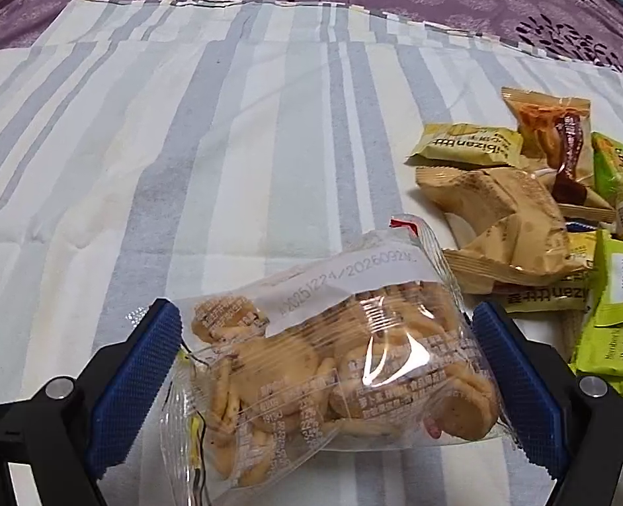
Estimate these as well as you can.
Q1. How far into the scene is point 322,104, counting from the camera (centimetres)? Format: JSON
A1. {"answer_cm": 29.7}

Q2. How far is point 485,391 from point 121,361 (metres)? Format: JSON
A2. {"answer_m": 0.087}

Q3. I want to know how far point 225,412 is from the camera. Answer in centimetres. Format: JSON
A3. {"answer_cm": 10.2}

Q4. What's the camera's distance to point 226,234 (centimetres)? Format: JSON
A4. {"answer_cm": 21.7}

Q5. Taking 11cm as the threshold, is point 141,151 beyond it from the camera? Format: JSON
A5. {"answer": true}

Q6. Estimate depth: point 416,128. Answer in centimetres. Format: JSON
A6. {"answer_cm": 28.4}

